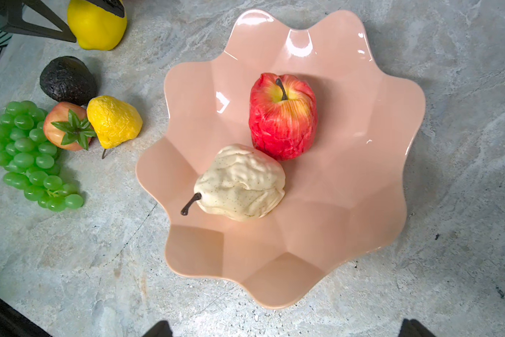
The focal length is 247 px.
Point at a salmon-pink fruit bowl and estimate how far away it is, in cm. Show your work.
Location: (362, 185)
Opposite edges: (165, 246), (386, 74)
Size in the image = √((386 - 165)² + (246 - 74)²) = 280 px
Actual size ≈ 23.6 cm
Depth = focal length · actual size / size in the image = 247 · 23.6 / 280 = 20.8 cm
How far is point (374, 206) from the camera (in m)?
0.193
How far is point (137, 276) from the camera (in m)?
0.289
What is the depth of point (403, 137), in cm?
19.2
